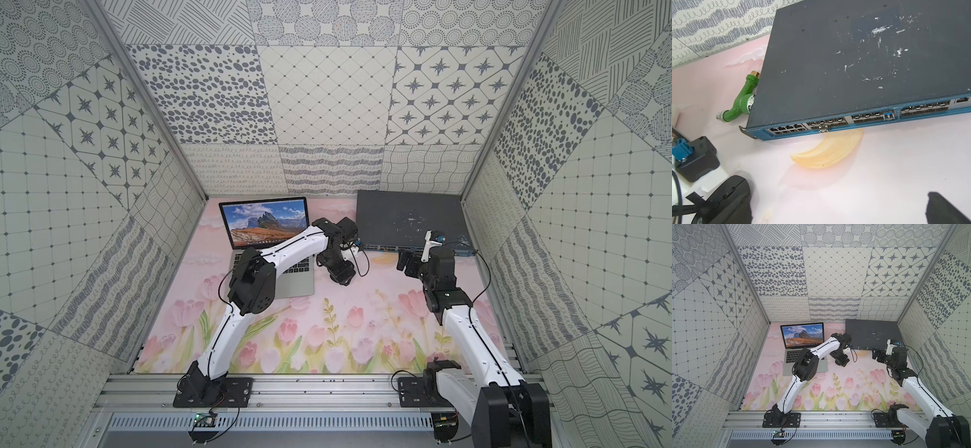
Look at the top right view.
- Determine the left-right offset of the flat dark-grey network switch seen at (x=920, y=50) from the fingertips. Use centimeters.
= right by 11.6
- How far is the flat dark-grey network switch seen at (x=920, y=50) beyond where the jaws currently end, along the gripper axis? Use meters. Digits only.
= 0.206
